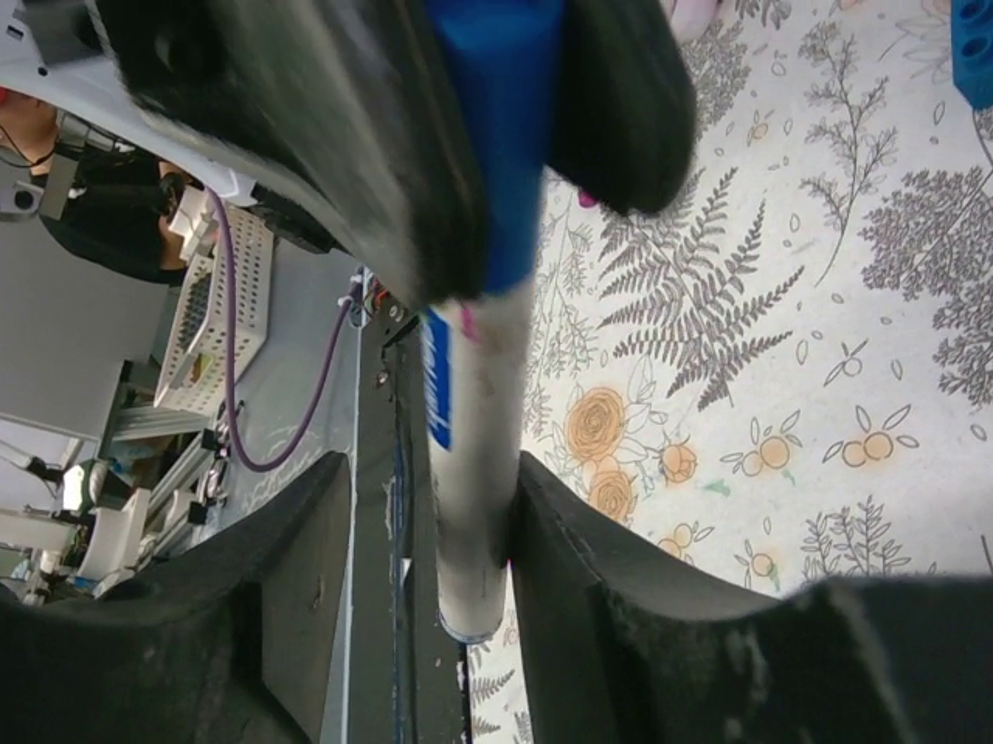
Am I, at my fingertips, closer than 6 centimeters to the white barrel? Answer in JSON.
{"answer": true}
